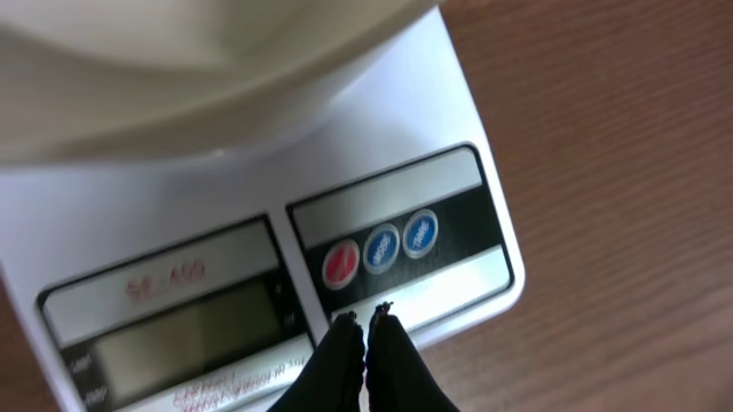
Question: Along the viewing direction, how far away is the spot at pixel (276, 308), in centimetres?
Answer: 11.7

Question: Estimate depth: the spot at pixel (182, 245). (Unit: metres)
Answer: 0.111

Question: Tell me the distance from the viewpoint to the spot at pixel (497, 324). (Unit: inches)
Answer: 5.8

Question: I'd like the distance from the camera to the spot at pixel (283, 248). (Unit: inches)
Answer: 4.6

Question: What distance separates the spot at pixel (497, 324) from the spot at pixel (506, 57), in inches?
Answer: 4.4

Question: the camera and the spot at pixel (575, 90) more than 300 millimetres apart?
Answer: No.

